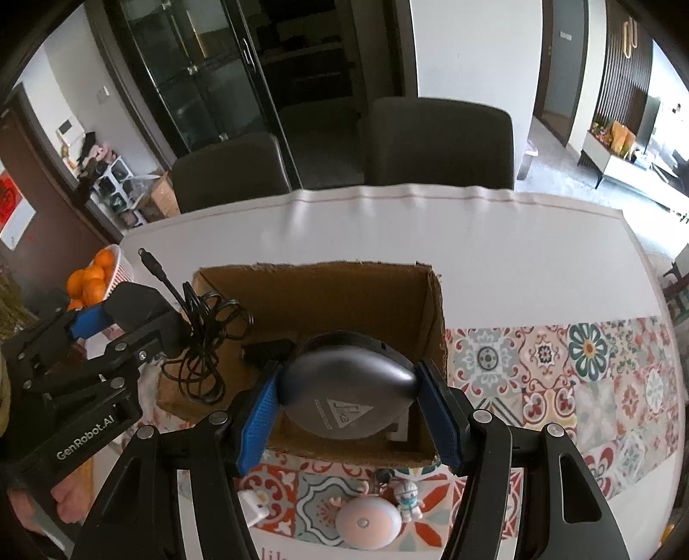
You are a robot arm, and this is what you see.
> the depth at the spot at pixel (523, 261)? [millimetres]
360 millimetres.
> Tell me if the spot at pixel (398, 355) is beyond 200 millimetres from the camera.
No.
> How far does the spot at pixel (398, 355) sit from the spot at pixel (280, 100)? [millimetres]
3461 millimetres.
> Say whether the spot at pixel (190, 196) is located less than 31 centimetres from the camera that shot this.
No.
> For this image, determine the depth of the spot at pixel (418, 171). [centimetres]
59.5 centimetres.
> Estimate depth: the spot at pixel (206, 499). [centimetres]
4.4 centimetres.
